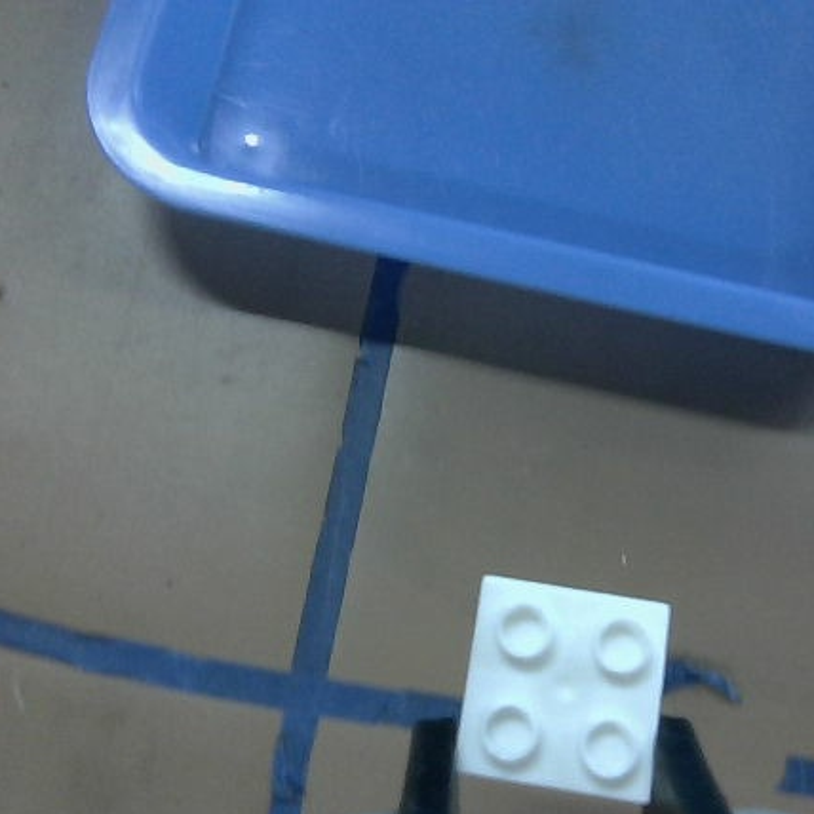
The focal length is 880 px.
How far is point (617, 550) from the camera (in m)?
0.257
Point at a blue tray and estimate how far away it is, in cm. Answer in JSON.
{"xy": [761, 170], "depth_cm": 28.6}
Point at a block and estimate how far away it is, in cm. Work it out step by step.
Location: (563, 693)
Edge pixels: (550, 787), (581, 589)
Size in pixels = sqrt((581 - 550)^2 + (787 - 589)^2) = 200 px
Physical size: about 3.1 cm
Distance = focal length * physical size / size in pixels = 880 * 3.1 / 200 = 13.6 cm
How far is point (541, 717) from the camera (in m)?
0.142
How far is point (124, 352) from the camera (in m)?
0.257
